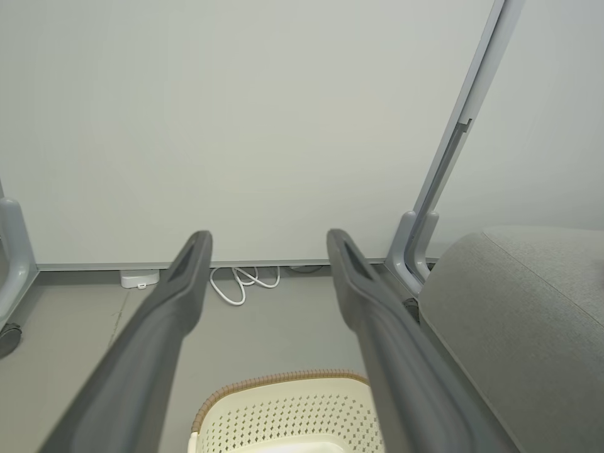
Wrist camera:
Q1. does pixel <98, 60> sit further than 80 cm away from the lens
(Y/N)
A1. N.

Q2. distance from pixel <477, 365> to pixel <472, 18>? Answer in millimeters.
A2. It comes to 682 mm.

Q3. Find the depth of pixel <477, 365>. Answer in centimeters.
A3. Somewhere near 55 cm.

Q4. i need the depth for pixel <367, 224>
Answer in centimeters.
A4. Approximately 85 cm.

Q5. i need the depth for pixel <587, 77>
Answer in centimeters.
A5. Estimated at 77 cm.

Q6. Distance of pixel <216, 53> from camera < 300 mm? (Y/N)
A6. N.

